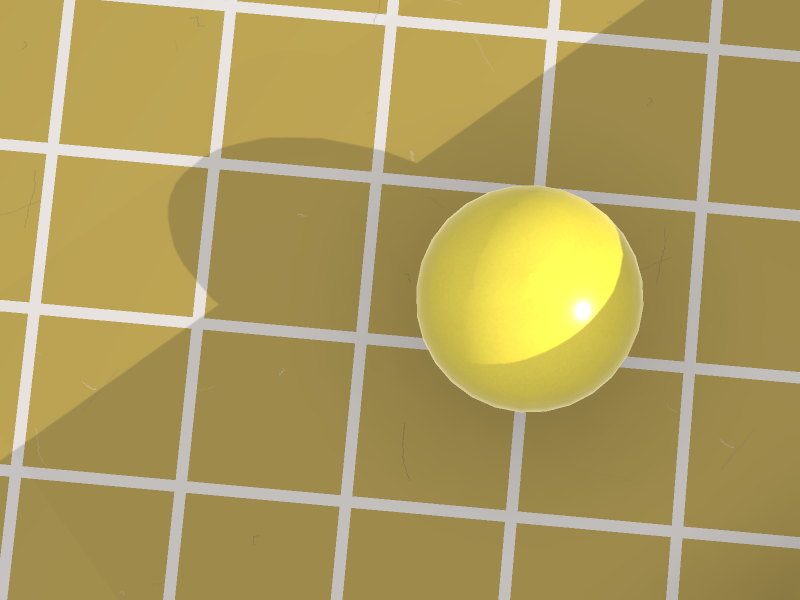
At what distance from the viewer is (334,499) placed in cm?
76.4

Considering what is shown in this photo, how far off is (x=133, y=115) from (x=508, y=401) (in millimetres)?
131

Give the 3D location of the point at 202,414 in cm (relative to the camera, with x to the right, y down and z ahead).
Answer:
(-5.1, 3.0, 76.8)

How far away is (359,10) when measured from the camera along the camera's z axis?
78.6 centimetres

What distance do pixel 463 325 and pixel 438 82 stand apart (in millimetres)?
88

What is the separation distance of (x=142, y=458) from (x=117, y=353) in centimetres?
2.8

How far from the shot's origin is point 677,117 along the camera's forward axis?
0.78 metres

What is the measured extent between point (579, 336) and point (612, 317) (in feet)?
0.03

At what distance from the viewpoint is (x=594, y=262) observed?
72.1cm

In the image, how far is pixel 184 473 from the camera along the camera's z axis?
2.510 feet

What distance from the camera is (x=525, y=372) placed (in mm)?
722

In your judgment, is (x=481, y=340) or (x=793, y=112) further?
(x=793, y=112)

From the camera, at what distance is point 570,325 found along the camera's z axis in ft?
2.35

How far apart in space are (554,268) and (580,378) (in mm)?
30

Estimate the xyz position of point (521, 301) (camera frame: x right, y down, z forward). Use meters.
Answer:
(0.029, 0.000, 0.716)

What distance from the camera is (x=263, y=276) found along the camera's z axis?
77.4 cm

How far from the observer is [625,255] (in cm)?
73.1

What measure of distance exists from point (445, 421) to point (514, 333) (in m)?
0.06

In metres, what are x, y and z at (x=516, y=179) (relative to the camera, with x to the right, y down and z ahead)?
(0.030, -0.031, 0.778)

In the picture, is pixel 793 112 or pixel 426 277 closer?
pixel 426 277
